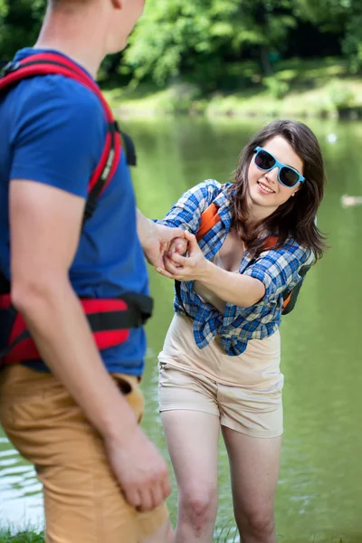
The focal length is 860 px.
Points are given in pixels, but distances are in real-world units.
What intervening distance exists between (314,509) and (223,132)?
2082cm

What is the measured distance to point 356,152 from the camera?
702 inches

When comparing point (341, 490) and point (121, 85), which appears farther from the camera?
point (121, 85)

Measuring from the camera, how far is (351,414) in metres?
5.74

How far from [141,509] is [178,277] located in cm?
120

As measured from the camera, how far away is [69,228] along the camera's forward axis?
4.93ft

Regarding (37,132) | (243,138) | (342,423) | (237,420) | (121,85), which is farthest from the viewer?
(121,85)

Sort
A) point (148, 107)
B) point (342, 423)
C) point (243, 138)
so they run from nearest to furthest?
point (342, 423)
point (243, 138)
point (148, 107)

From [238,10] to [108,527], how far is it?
1363 inches

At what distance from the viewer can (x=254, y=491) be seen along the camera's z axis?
3.25 meters

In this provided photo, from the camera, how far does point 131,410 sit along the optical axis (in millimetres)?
1621

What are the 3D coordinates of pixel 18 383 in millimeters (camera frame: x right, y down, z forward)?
(-319, 220, 1698)

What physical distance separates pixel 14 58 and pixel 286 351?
217 inches

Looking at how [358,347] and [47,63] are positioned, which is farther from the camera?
[358,347]

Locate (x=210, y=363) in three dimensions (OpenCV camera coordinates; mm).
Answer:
(110, 345, 3242)

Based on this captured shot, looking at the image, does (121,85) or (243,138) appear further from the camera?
(121,85)

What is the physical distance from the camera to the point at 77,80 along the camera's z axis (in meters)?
1.57

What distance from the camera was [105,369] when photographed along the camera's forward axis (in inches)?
61.8

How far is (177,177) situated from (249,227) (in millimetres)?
13552

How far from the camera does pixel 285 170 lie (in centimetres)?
322

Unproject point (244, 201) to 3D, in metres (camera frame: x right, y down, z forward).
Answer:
(0.25, -0.27, 3.33)

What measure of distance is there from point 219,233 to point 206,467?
868 millimetres

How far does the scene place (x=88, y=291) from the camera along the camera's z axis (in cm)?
167
